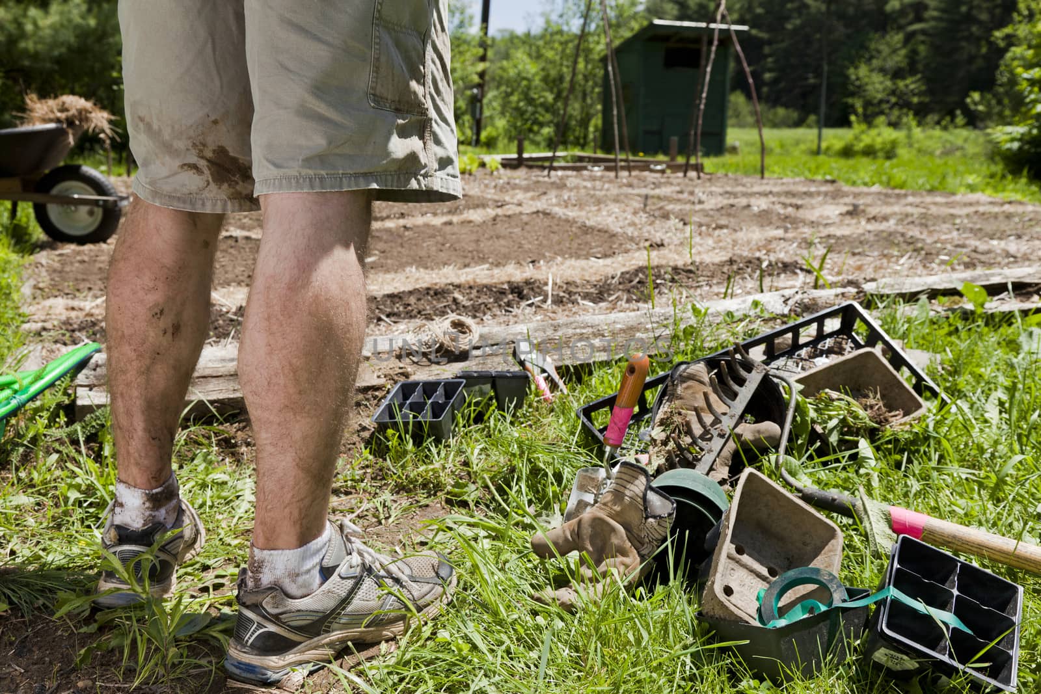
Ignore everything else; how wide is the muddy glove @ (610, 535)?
102 mm
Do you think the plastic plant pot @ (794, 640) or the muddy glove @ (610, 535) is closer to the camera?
the plastic plant pot
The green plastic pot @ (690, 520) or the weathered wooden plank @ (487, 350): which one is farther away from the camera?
the weathered wooden plank
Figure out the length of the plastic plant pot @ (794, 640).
156 mm
